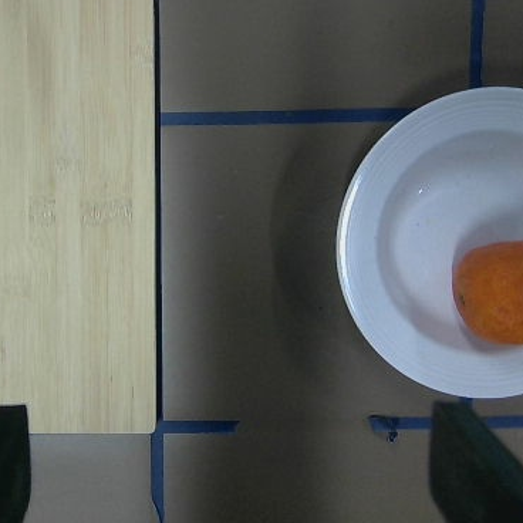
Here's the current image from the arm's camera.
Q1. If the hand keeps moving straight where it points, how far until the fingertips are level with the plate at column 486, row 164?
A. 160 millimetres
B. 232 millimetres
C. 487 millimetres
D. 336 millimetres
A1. D. 336 millimetres

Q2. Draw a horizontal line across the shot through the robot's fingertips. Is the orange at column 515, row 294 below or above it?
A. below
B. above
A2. B. above

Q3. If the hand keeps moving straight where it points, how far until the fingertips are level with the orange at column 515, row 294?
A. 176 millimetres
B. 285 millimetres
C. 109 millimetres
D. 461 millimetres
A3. B. 285 millimetres

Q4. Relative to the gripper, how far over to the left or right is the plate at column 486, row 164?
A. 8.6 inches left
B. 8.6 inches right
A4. B. 8.6 inches right

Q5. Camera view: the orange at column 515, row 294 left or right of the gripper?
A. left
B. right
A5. B. right

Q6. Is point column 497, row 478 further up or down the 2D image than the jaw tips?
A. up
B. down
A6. B. down

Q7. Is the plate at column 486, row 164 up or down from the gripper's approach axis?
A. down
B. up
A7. B. up

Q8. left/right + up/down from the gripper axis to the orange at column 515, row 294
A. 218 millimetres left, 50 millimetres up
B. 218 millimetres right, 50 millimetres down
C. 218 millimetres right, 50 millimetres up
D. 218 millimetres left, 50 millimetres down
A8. B. 218 millimetres right, 50 millimetres down

